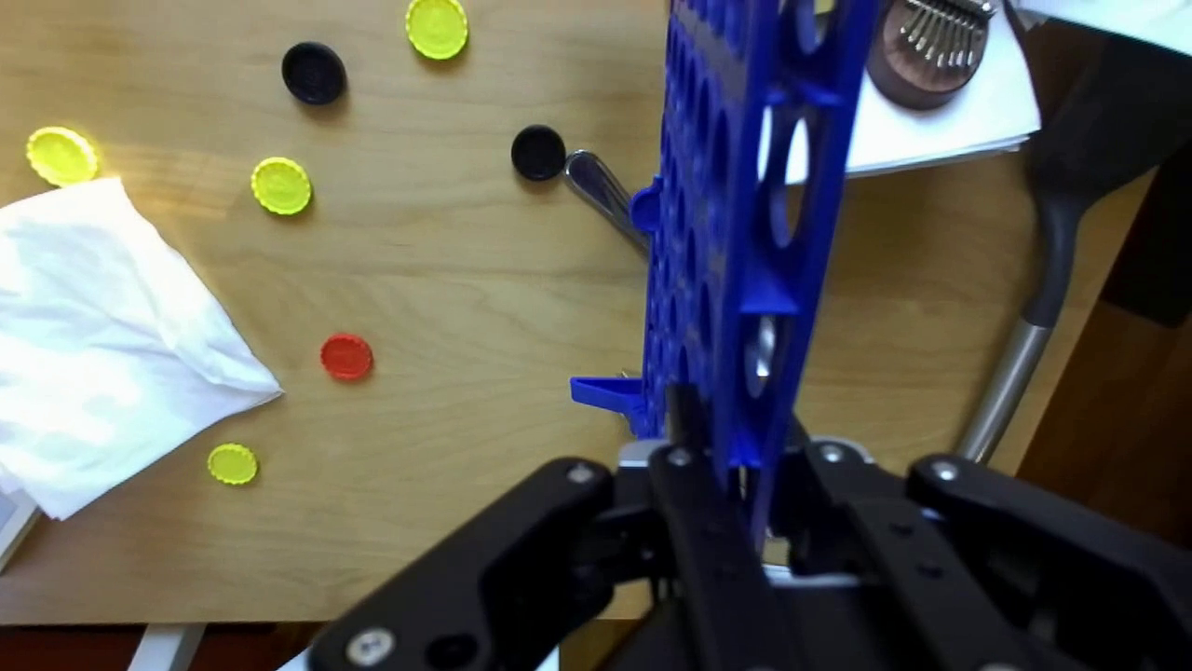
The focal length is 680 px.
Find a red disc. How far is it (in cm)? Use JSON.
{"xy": [346, 357], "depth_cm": 44.6}
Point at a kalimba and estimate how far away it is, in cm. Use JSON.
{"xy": [917, 65], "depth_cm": 32.6}
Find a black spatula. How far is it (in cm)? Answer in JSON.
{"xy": [1057, 244], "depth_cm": 42.9}
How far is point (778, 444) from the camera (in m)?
0.129
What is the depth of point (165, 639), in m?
0.574
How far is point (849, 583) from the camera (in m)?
0.095
